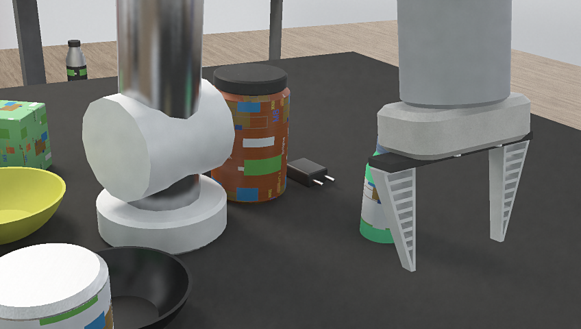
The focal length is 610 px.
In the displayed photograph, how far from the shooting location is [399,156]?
36.8cm

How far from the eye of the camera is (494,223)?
1.389 ft

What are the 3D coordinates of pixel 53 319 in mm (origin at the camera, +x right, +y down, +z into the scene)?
(-112, 73, 287)

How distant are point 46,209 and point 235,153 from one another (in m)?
0.19

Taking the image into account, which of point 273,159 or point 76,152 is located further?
point 76,152

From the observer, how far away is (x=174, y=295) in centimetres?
47.5

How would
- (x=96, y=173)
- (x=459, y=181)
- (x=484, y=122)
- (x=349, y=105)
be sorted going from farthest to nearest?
(x=349, y=105), (x=459, y=181), (x=96, y=173), (x=484, y=122)

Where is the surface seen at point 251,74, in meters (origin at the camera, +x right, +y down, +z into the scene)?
(-0.040, -0.093, 0.626)

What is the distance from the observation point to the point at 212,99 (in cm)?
56.6

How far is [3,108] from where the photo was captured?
0.68 meters

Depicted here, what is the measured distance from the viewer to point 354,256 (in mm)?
570

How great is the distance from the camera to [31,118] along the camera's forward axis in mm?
673

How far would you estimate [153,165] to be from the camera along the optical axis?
508 millimetres

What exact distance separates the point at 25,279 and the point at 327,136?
59.7 centimetres

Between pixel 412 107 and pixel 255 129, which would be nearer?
pixel 412 107

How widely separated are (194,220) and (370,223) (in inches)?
6.72

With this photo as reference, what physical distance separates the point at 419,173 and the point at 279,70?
233mm
